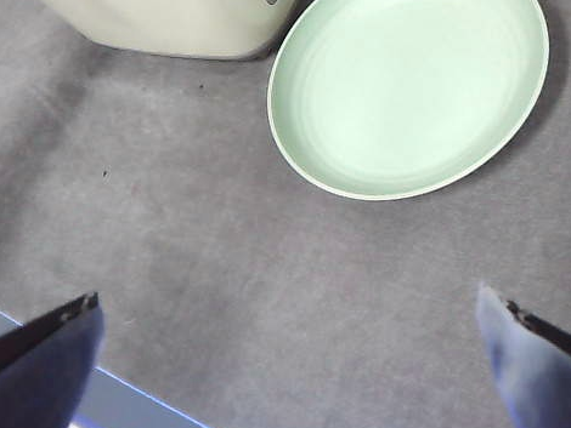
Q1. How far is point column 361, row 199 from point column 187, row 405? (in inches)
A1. Approx. 7.6 in

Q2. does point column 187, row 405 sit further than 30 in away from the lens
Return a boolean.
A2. False

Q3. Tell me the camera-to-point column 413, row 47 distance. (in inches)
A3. Approx. 15.3 in

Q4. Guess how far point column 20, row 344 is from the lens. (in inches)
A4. Approx. 4.0 in

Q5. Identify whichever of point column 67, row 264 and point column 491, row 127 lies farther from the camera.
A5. Point column 67, row 264

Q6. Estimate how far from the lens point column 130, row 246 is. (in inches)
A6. Approx. 18.4 in

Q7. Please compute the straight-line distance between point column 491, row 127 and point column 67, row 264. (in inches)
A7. Approx. 14.6 in

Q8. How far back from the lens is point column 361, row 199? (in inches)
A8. Approx. 15.3 in

